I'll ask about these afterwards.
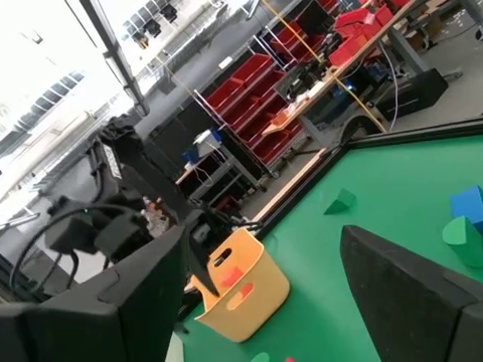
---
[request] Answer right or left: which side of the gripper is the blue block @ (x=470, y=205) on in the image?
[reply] right
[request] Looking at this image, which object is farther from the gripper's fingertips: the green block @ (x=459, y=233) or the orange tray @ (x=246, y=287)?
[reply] the orange tray
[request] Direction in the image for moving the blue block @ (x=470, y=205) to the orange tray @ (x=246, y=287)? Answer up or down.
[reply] down
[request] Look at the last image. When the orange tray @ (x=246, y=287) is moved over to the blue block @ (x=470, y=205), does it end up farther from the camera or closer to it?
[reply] closer
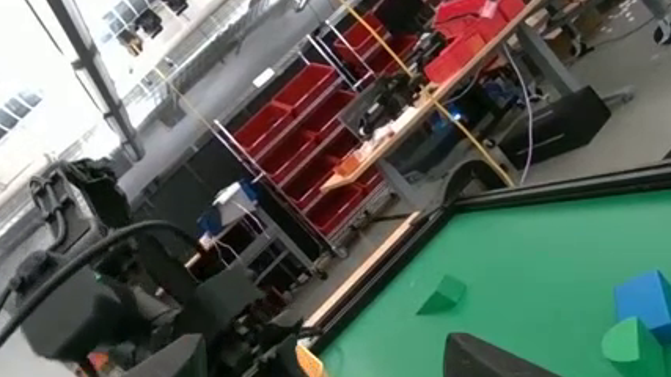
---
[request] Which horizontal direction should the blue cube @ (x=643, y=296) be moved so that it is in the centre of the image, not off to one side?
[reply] left
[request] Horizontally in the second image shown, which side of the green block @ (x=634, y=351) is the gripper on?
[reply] left
